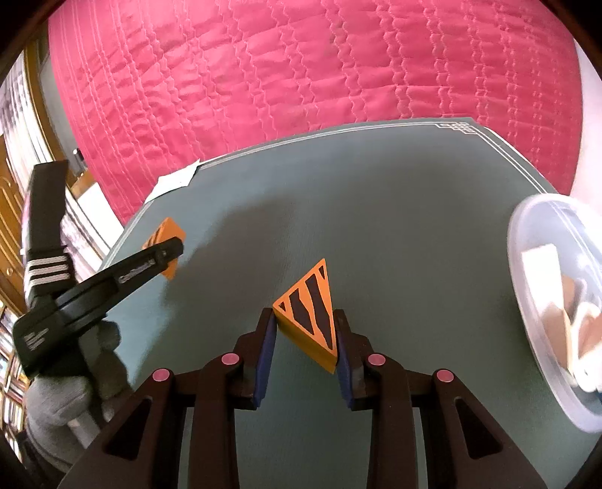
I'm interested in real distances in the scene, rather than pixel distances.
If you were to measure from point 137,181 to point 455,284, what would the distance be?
0.810 m

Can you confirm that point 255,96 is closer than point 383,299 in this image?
No

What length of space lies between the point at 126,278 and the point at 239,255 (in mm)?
134

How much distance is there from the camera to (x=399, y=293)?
0.157m

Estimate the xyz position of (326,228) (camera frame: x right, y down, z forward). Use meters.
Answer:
(0.024, -0.025, 0.223)

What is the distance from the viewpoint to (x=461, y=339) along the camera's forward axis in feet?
0.387

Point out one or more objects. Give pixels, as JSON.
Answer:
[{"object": "clear plastic container", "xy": [530, 301]}]

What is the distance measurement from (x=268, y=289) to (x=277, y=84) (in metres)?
0.424

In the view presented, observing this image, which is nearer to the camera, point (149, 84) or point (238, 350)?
point (238, 350)

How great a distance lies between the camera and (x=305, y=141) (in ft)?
1.311

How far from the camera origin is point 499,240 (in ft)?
0.506

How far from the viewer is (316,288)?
11.6cm

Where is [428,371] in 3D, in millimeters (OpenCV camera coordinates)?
(77, 71, 113)

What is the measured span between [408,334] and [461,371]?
0.046m

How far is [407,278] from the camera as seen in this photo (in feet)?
0.531

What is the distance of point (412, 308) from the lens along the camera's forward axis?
145 mm

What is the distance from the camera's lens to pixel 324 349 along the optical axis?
94 millimetres

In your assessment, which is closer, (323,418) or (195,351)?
(323,418)
